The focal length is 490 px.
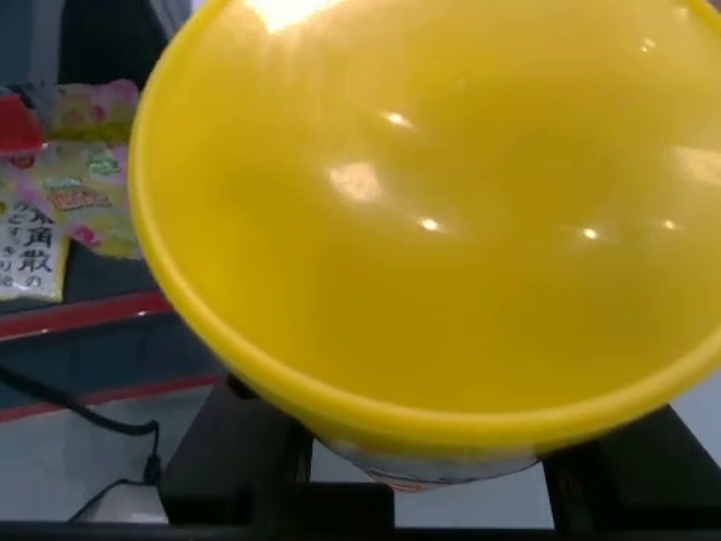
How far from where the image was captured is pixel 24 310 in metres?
0.728

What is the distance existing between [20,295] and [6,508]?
2.102 feet

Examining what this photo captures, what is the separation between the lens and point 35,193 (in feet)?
2.082

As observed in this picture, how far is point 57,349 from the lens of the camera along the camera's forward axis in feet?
3.586

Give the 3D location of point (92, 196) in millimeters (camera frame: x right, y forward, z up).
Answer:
(-337, 633, 93)

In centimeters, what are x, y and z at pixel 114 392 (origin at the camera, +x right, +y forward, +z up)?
(-53.0, 108.6, -26.5)

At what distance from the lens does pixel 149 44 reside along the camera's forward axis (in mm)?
650

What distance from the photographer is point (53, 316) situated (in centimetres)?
74.2

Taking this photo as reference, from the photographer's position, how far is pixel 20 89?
0.349m

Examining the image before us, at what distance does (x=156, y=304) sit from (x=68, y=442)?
0.573 m

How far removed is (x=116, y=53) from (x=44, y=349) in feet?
2.418

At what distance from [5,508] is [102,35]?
1.013m

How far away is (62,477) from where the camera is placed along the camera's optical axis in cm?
108.3

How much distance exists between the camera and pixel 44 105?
14.42 inches

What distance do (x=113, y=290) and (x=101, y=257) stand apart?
55 millimetres

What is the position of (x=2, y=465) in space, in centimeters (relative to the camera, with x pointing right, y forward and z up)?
(-76.8, 108.9, -41.8)

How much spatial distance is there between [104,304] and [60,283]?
0.213 ft

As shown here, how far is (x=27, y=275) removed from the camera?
723mm
